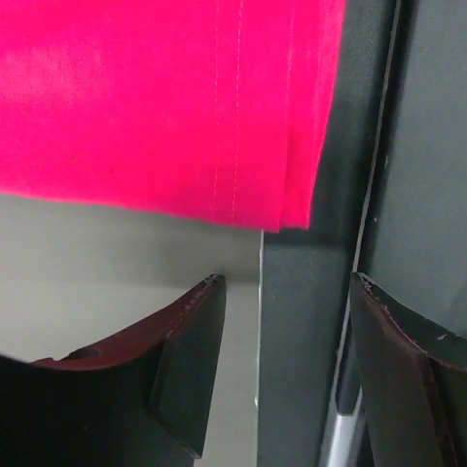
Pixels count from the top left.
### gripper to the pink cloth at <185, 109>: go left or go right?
Left

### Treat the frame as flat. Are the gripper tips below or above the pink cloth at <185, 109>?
Below

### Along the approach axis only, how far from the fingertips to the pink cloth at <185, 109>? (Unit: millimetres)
About 21 millimetres

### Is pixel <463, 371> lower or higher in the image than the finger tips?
Lower

